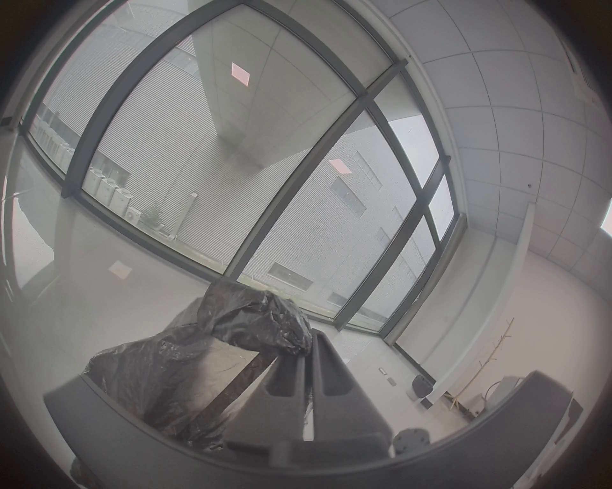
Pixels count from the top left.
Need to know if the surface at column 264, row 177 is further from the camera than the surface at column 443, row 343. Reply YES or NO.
NO.

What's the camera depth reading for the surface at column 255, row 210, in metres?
About 1.13m.

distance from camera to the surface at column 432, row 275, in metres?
About 2.46m.

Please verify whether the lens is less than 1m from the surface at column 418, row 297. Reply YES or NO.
NO.

